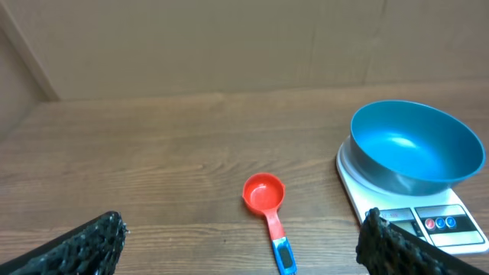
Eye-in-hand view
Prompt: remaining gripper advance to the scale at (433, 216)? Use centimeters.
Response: 19.2cm

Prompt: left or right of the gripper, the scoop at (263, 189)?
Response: right

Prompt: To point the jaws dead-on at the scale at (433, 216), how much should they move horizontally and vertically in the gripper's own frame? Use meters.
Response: right 0.265m / down 0.180m

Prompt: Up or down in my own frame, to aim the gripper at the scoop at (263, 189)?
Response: down

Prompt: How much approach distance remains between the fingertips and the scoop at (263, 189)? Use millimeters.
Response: 252mm

